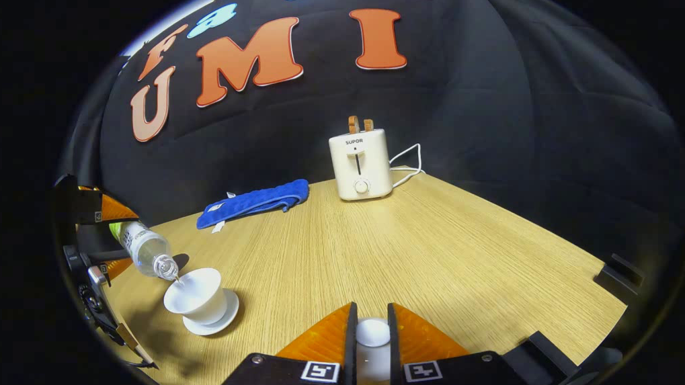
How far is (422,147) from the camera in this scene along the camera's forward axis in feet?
2.623

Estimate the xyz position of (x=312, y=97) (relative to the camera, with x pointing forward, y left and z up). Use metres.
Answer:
(0.655, 0.109, 0.360)

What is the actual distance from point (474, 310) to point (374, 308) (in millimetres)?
99

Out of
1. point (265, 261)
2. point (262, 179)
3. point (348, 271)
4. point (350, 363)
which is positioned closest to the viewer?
point (350, 363)

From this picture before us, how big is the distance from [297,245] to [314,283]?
121 millimetres

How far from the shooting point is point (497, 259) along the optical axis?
200 millimetres

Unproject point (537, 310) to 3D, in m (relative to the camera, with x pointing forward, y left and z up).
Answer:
(0.104, -0.176, -0.119)

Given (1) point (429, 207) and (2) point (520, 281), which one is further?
(1) point (429, 207)

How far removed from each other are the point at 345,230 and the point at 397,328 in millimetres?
287

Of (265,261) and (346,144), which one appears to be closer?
(265,261)

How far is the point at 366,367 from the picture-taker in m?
0.068

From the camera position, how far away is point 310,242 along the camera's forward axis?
0.352m

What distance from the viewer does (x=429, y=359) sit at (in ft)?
0.190

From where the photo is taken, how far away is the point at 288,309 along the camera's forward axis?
19.8 centimetres

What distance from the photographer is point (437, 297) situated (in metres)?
0.173

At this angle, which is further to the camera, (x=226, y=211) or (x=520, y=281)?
(x=226, y=211)

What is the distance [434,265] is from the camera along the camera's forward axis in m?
0.227

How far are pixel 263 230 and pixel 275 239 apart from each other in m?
0.071

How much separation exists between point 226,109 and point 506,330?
87.9 cm

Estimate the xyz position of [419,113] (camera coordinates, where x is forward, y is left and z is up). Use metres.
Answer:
(0.732, -0.278, 0.346)

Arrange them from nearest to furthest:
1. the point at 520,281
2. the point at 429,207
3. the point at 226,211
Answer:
the point at 520,281, the point at 429,207, the point at 226,211

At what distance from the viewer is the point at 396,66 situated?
641mm

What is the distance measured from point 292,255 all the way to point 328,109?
0.562 metres
